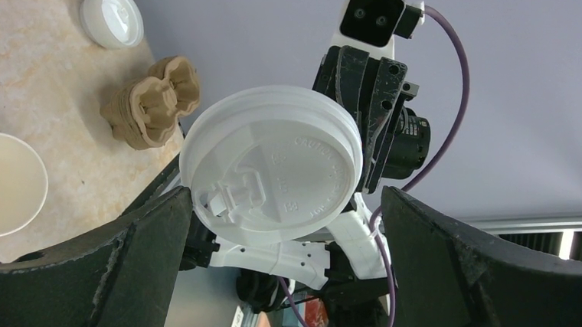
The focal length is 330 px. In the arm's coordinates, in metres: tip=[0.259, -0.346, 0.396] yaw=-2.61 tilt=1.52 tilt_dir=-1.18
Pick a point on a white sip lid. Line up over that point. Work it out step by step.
White sip lid: pixel (271, 153)
Going straight down, the gripper lands at: (260, 195)
Offset right in the image ~ -0.014 m, ignoring height (the point only appears right of the landing spot because of the viewpoint)
Offset up in the image ~ 0.013 m
Image right, in the arm's axes = (cos(yaw), sin(yaw)) = (cos(-2.61), sin(-2.61)) = (-0.862, -0.507)
Image up, in the arm's axes = (-sin(yaw), cos(yaw)) = (0.507, -0.862)
Move = offset right * image right + offset up * image up = -0.014 * (-0.862, -0.507) + 0.013 * (0.507, -0.862) = (0.019, -0.004) m
Goal = tip + move = (0.259, -0.346) + (0.019, -0.004) = (0.278, -0.350) m
Distance to move = sqrt(0.019**2 + (-0.004)**2) = 0.019 m
Already lined up (within 0.02 m)? 0.019 < 0.02, so yes
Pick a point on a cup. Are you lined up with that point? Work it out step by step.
Cup: pixel (1, 174)
Going straight down, the gripper lands at: (260, 195)
Offset right in the image ~ 0.058 m, ignoring height (the point only appears left of the landing spot because of the viewpoint)
Offset up in the image ~ 0.089 m
Image right, in the arm's axes = (cos(yaw), sin(yaw)) = (cos(-2.61), sin(-2.61)) = (-0.862, -0.507)
Image up, in the arm's axes = (-sin(yaw), cos(yaw)) = (0.507, -0.862)
Move = offset right * image right + offset up * image up = 0.058 * (-0.862, -0.507) + 0.089 * (0.507, -0.862) = (-0.005, -0.106) m
Goal = tip + move = (0.259, -0.346) + (-0.005, -0.106) = (0.254, -0.452) m
Distance to move = sqrt((-0.005)**2 + (-0.106)**2) = 0.106 m
Lined up (within 0.02 m)? 0.106 >= 0.02, so no
